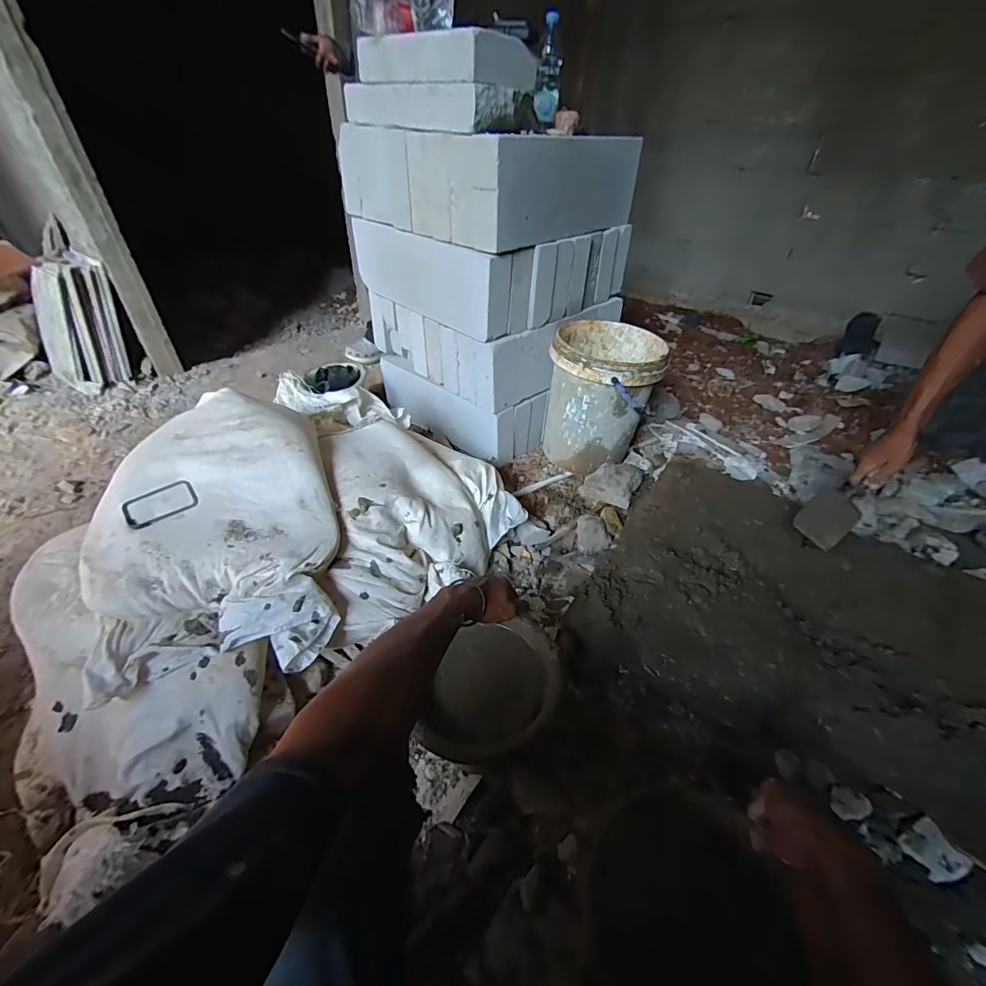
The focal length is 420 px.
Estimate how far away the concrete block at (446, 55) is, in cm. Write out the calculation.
Opposite edges: (356, 53), (536, 60)
Real span ~ 39.1 cm
Apparent span = sqrt((536 - 356)**2 + (60 - 53)**2) = 180 px
Depth = focal length * real span / apparent span = 420 * 39.1 / 180 = 91.2 cm
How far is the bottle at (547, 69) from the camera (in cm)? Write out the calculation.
Opposite edges: (554, 9), (543, 128)
Real span ~ 31.5 cm
Apparent span = sqrt((554 - 543)**2 + (128 - 9)**2) = 120 px
Depth = focal length * real span / apparent span = 420 * 31.5 / 120 = 110.2 cm
